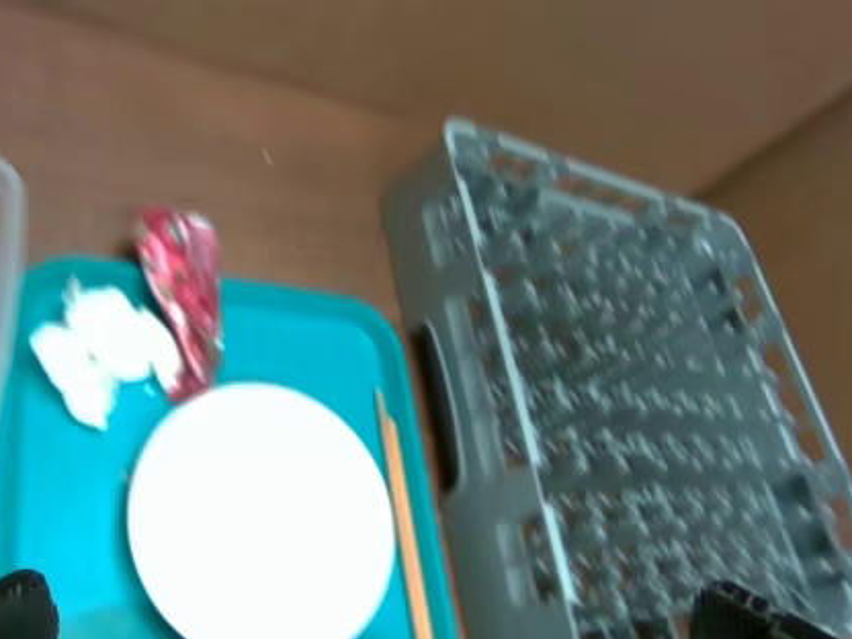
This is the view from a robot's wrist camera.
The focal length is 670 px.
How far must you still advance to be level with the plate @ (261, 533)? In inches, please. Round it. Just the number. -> 11
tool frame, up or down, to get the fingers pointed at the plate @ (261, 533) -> down
